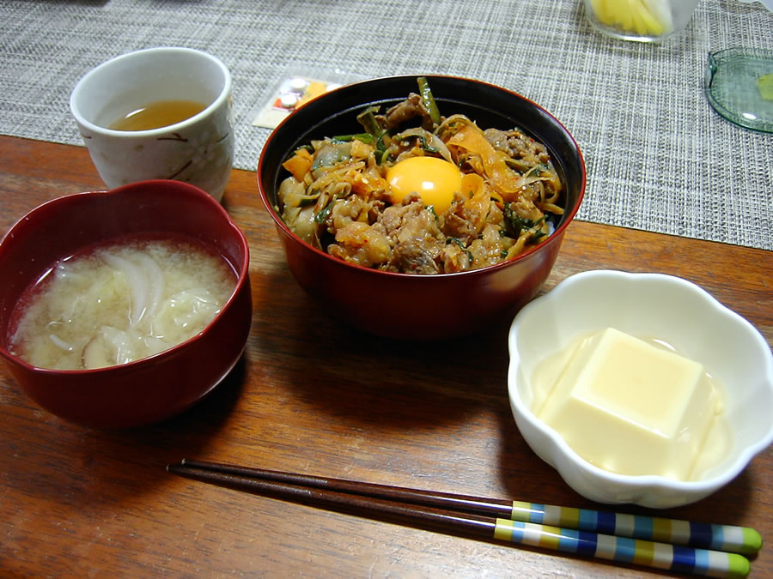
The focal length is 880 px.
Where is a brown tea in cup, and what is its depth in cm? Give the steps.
Pixel: (157, 115)
Opposite edges: (108, 127), (205, 105)
Span in pixels = √((205 − 108)² + (127 − 105)²) = 99 px
Actual span ≈ 5.3 cm
Distance from the camera = focal length × actual span / span in pixels = 880 × 5.3 / 99 = 47.1 cm
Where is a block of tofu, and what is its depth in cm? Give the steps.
Pixel: (632, 407)
Opposite edges: (556, 381), (708, 431)
Span in pixels = √((708 − 556)² + (431 − 381)²) = 160 px
Actual span ≈ 6.4 cm
Distance from the camera = focal length × actual span / span in pixels = 880 × 6.4 / 160 = 35.2 cm
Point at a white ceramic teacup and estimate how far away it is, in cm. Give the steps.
Pixel: (167, 143)
Opposite edges: (71, 95), (233, 138)
Span in pixels = √((233 − 71)² + (138 − 95)²) = 168 px
Actual span ≈ 8.4 cm
Distance from the camera = focal length × actual span / span in pixels = 880 × 8.4 / 168 = 44.0 cm
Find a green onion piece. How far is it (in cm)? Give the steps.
Pixel: (429, 100)
Opposite edges: (420, 76), (438, 124)
Span in pixels = √((438 − 420)² + (124 − 76)²) = 51 px
Actual span ≈ 2.6 cm
Distance from the camera = focal length × actual span / span in pixels = 880 × 2.6 / 51 = 44.9 cm
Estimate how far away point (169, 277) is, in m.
0.399
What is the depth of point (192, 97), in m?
0.470
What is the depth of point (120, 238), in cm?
41.2
